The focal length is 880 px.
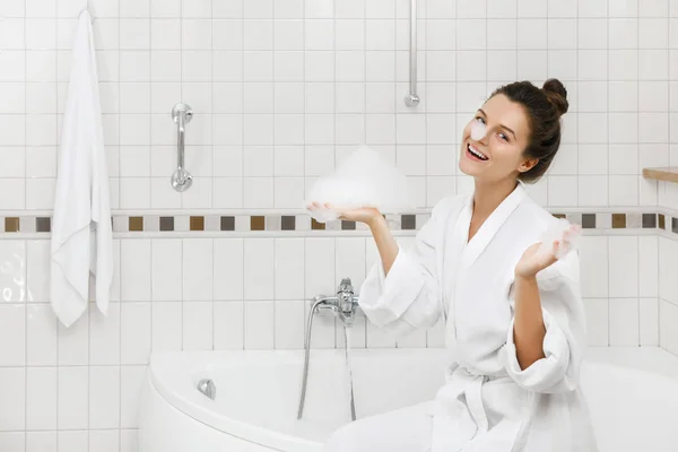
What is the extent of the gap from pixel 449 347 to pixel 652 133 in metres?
1.34

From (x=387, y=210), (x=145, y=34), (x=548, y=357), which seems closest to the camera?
(x=548, y=357)

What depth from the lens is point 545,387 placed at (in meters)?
1.85

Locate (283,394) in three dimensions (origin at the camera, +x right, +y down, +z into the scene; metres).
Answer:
(-0.18, 0.55, 2.88)

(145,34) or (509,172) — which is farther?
(145,34)

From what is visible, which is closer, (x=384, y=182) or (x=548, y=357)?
(x=548, y=357)

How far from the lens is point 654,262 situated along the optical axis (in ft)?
9.92

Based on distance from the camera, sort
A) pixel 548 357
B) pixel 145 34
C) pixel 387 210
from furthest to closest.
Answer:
1. pixel 145 34
2. pixel 387 210
3. pixel 548 357

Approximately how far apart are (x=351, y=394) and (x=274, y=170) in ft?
2.56

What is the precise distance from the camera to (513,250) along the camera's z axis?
204cm

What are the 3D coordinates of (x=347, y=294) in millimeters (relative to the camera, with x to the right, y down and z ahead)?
(28, 222, 2861)

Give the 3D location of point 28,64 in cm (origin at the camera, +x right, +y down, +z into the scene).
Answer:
(-101, -52, 286)

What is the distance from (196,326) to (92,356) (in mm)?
361

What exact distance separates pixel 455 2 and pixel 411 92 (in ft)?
1.11

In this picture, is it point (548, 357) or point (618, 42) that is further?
point (618, 42)

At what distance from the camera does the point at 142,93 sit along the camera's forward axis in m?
2.89

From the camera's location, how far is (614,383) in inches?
107

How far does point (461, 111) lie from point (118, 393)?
1.49 metres

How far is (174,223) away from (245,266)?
0.28 meters

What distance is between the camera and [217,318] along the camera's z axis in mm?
2961

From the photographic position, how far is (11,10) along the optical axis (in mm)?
2852

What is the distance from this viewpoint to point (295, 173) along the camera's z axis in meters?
2.93

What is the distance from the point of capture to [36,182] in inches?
114
